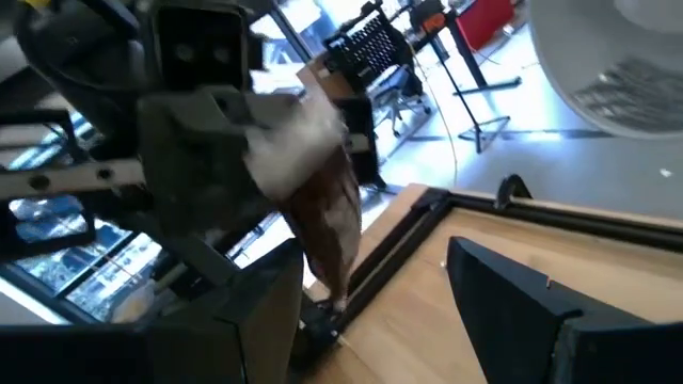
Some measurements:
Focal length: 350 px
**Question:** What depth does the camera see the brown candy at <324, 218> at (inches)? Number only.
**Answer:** 4.4

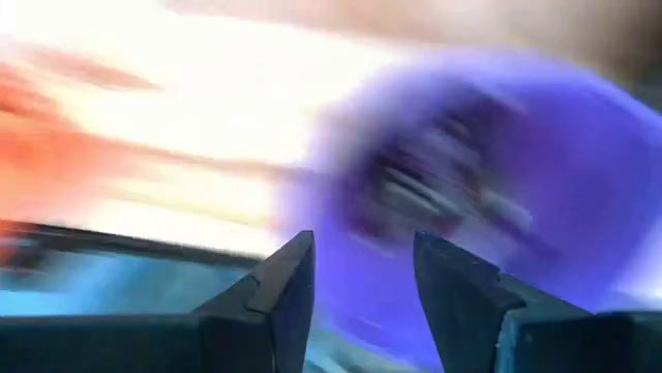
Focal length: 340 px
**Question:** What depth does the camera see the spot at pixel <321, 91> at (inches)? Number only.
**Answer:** 8.7

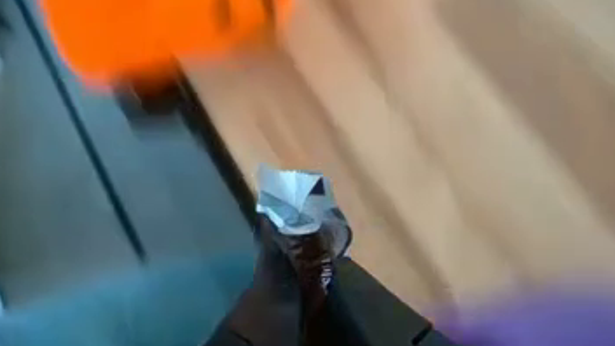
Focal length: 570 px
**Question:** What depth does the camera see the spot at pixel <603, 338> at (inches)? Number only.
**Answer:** 10.8

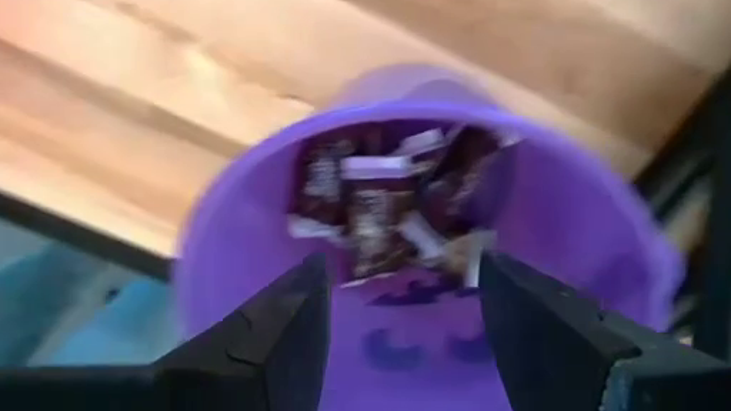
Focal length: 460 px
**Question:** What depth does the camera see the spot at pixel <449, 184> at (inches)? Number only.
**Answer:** 8.3

